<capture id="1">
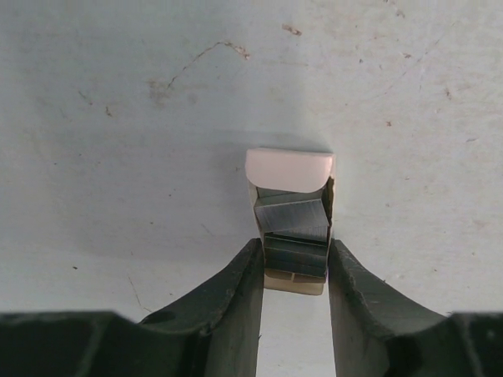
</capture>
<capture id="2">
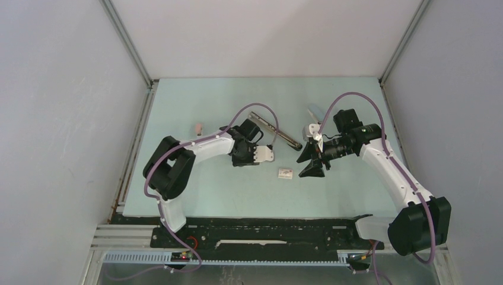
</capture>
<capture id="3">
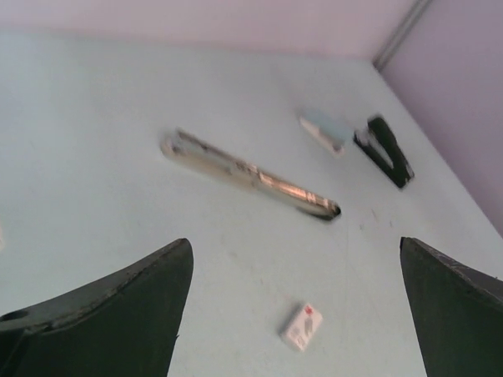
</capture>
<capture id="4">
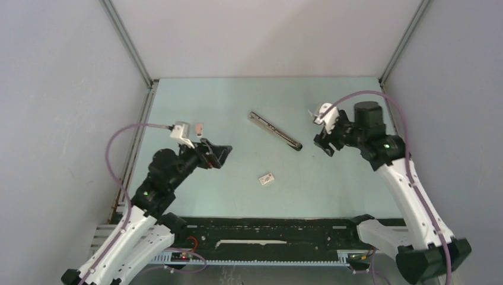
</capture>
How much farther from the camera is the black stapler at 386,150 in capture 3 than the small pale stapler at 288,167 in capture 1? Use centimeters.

59.4 cm

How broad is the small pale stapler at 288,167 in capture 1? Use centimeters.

2.9 cm

